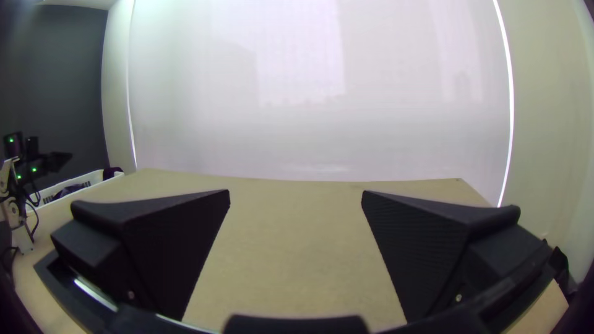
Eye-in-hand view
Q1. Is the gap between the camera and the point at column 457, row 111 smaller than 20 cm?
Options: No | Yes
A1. No

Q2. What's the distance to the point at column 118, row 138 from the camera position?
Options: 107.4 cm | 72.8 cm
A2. 107.4 cm

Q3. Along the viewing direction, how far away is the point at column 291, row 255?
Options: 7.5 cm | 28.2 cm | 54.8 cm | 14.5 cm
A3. 28.2 cm

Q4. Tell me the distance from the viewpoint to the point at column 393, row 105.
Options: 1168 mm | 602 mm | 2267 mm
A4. 602 mm

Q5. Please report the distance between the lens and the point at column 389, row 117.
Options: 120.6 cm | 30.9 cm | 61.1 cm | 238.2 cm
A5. 61.1 cm

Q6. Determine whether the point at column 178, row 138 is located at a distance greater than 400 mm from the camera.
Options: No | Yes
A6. Yes

